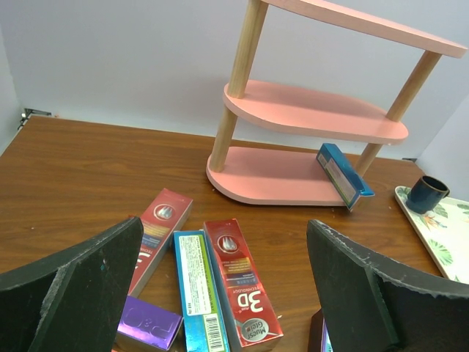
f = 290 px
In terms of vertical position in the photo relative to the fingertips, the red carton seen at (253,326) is further down.
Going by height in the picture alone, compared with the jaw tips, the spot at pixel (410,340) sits lower.
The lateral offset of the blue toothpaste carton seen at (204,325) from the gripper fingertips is 3.3 cm left.
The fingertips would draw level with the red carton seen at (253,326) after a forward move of 1.6 cm.
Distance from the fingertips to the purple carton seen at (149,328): 23.1 cm.
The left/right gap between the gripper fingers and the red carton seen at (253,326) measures 2.6 cm right.
